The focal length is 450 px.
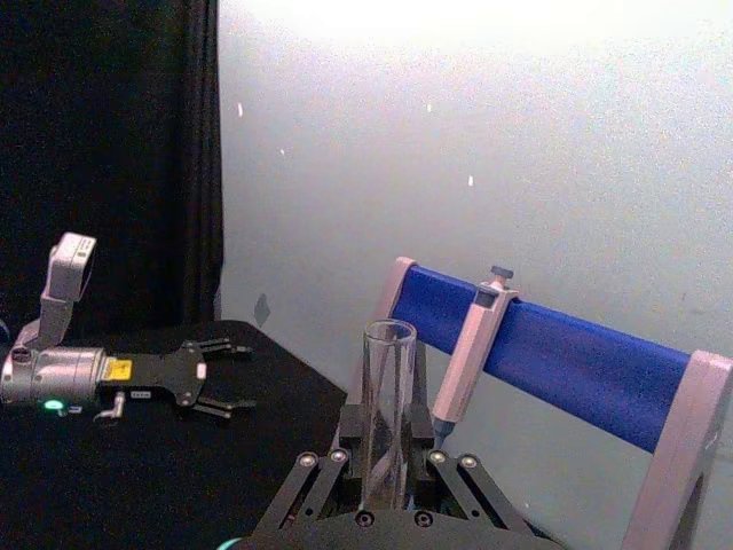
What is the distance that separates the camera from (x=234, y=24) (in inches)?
36.93

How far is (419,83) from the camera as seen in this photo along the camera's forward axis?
22.70 inches

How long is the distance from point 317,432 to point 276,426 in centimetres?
5.8

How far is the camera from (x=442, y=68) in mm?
548

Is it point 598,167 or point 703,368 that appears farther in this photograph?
point 598,167

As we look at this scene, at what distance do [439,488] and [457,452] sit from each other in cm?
48.6

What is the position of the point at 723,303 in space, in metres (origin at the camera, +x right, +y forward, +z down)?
(0.288, 0.357, 0.022)

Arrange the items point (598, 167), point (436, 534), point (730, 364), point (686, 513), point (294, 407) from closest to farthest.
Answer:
1. point (436, 534)
2. point (730, 364)
3. point (686, 513)
4. point (598, 167)
5. point (294, 407)

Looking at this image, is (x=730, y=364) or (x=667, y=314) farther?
(x=667, y=314)

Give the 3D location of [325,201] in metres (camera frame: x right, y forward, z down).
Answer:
(-0.063, 0.753, -0.124)

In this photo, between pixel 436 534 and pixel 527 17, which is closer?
pixel 436 534

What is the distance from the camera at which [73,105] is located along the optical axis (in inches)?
34.87

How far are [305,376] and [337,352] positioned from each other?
0.074 m

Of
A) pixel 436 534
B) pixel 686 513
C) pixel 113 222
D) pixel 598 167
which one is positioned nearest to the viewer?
pixel 436 534

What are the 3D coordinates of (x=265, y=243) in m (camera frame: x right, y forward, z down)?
(-0.202, 0.923, -0.065)

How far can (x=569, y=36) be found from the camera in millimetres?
430

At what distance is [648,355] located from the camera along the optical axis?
11.87 inches

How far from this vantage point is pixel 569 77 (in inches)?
17.05

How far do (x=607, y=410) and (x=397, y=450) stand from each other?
238 millimetres

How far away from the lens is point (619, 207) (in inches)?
16.14

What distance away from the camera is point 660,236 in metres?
0.387

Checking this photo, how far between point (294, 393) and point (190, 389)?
28.7 cm

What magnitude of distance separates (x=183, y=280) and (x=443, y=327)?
2.628ft
